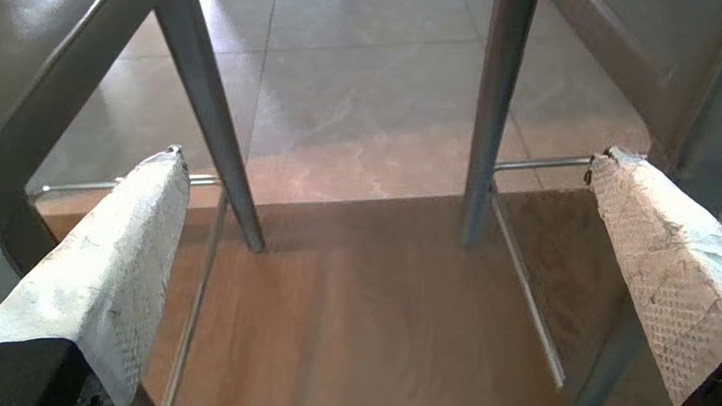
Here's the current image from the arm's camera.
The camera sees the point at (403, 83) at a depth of 1285 mm.
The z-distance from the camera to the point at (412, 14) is 1532 mm.
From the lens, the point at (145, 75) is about 1343 mm away.
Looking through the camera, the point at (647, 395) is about 742 mm away.
